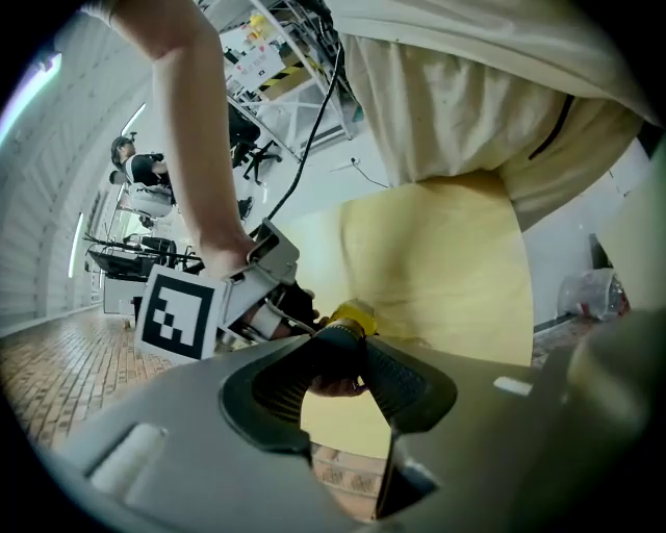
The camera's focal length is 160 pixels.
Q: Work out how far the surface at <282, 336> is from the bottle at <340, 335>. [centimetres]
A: 6.3 centimetres
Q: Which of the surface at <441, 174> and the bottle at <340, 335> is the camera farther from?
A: the surface at <441, 174>
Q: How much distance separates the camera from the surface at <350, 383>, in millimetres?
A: 143 millimetres
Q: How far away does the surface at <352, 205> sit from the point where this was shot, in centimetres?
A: 32.1 centimetres
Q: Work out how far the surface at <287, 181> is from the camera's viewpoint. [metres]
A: 1.511 metres
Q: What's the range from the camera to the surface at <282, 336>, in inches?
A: 5.0 inches
